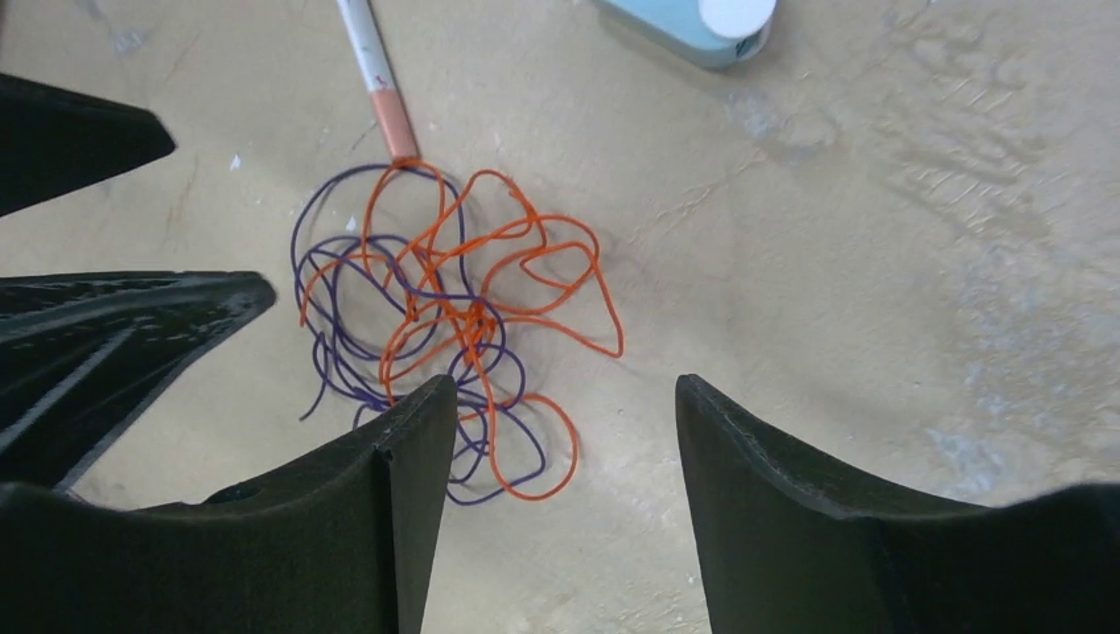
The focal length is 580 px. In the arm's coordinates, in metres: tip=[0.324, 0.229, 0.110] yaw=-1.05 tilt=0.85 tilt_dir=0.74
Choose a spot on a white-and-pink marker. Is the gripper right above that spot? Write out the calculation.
White-and-pink marker: at (402, 131)
Spot straight below the gripper: (624, 345)
Gap right in the image ≈ -0.096 m
Gap up in the image ≈ 0.094 m
Image right, in the arm's axes = (cos(yaw), sin(yaw)) = (cos(-1.05), sin(-1.05)) = (0.498, -0.867)
Image up, in the arm's axes = (-sin(yaw), cos(yaw)) = (0.867, 0.498)
Move = gap right * image right + gap up * image up = -0.096 * (0.498, -0.867) + 0.094 * (0.867, 0.498) = (0.034, 0.130) m
Goal = tip + move = (0.324, 0.229) + (0.034, 0.130) = (0.358, 0.359) m
Distance to move = sqrt(0.034^2 + 0.130^2) = 0.134 m
Lined up (within 0.02 m)? 0.134 >= 0.02, so no
